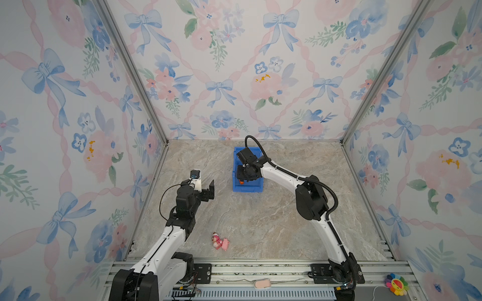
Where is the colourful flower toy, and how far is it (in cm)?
(398, 284), 71.5 cm
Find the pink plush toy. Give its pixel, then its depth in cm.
(218, 243), 79.9 cm
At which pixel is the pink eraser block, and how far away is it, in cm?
(259, 284), 70.8 cm
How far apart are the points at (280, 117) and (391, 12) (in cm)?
61.9
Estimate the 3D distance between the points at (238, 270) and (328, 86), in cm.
98.1
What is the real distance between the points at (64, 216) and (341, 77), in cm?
123.1
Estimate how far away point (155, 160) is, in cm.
116.6
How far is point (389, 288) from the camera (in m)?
0.721
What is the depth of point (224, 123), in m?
1.164
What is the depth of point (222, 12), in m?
0.743
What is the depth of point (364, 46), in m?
0.826
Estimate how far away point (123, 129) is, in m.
0.843
